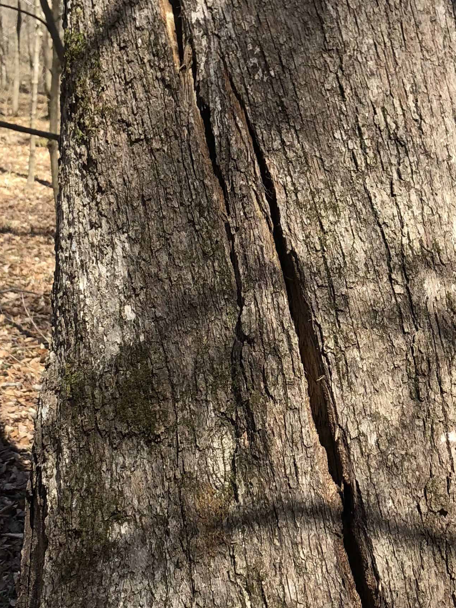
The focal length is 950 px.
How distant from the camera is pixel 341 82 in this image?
148 cm

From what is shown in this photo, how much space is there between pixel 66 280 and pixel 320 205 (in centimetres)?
47

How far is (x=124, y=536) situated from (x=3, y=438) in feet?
14.0

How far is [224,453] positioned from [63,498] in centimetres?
31

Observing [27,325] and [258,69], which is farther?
[27,325]

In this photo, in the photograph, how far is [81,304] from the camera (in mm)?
1628

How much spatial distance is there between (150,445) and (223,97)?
0.56 metres

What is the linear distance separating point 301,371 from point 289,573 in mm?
301

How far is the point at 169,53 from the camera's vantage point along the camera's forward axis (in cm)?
156

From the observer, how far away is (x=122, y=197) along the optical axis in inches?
62.2

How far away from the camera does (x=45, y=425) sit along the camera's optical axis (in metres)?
1.66

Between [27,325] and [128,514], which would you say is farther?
[27,325]

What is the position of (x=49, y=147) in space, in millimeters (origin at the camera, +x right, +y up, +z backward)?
(-1702, 1507, -9343)

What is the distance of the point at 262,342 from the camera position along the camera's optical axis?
57.6 inches

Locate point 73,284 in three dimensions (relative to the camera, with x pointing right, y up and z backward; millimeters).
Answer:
(-261, 33, -1649)

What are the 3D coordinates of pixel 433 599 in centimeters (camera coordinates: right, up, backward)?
(31, -44, -140)

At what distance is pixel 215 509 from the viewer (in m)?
1.45

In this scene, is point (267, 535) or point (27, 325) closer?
point (267, 535)

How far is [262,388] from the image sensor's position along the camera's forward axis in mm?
1450

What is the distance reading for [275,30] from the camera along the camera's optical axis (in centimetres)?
149

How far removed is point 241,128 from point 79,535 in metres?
0.70
